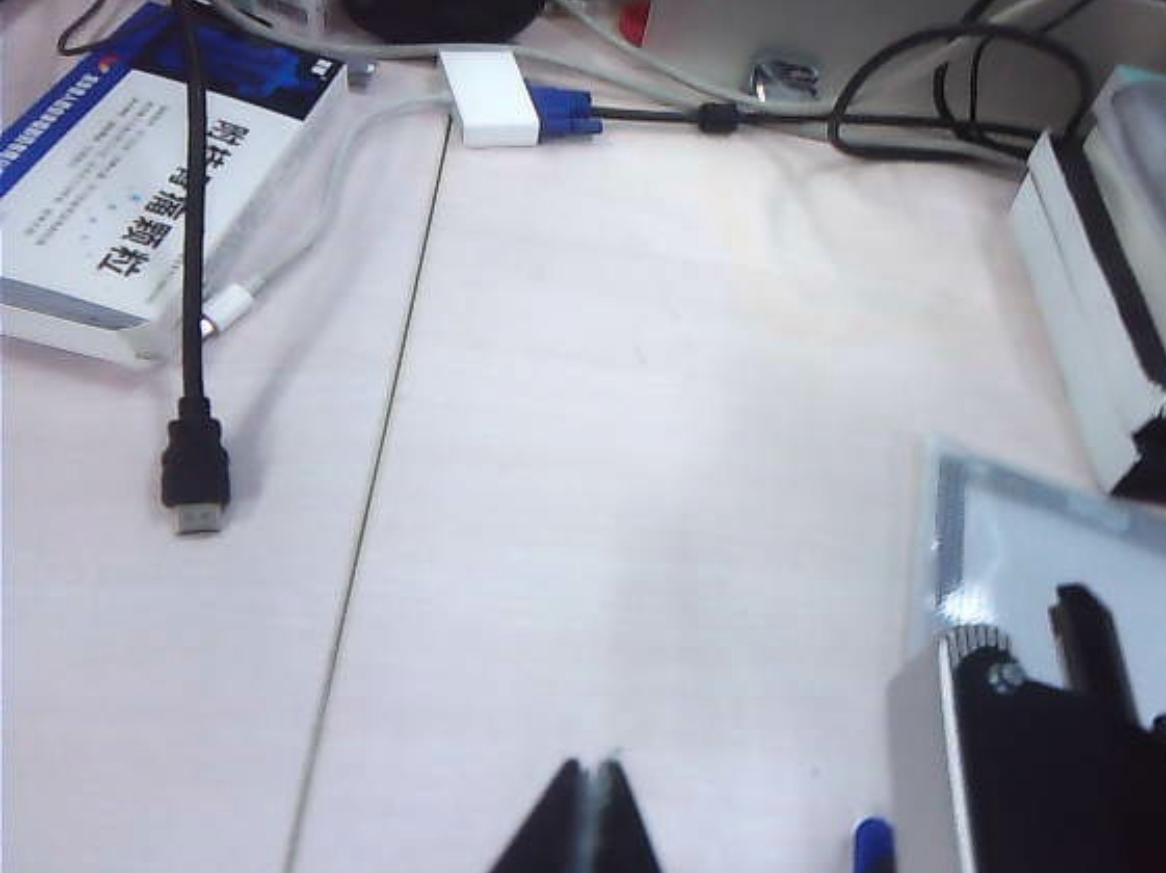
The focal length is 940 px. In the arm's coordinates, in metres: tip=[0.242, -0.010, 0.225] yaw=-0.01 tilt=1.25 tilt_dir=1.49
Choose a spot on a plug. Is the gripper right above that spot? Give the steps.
Plug: pixel (194, 485)
Spot straight below the gripper: below the image
Offset right in the image ≈ -0.115 m
Offset up in the image ≈ 0.153 m
Image right, in the arm's axes = (cos(yaw), sin(yaw)) = (cos(-0.01), sin(-0.01)) = (1.000, -0.010)
Image up, in the arm's axes = (-sin(yaw), cos(yaw)) = (0.010, 1.000)
Move = offset right * image right + offset up * image up = -0.115 * (1.000, -0.010) + 0.153 * (0.010, 1.000) = (-0.113, 0.154) m
Target = tip + move = (0.242, -0.010) + (-0.113, 0.154) = (0.129, 0.144) m
Length of the move = sqrt((-0.113)^2 + 0.154^2) = 0.191 m
Lined up (within 0.02 m)? 0.191 >= 0.02, so no
